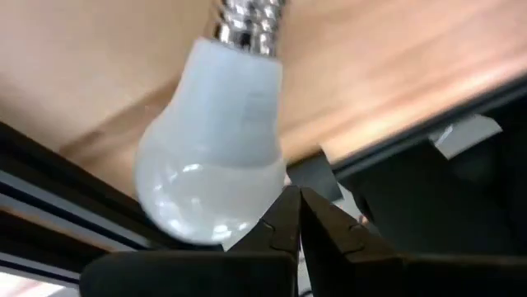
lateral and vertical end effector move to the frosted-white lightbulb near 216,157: left 3.1cm and up 1.5cm
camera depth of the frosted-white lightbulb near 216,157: 11.0cm
